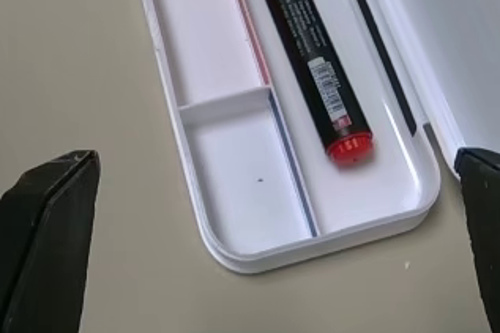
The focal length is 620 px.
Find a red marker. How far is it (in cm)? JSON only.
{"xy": [303, 27], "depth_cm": 24.3}
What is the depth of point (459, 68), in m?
0.216
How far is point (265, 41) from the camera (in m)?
0.253
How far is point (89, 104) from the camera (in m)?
0.249
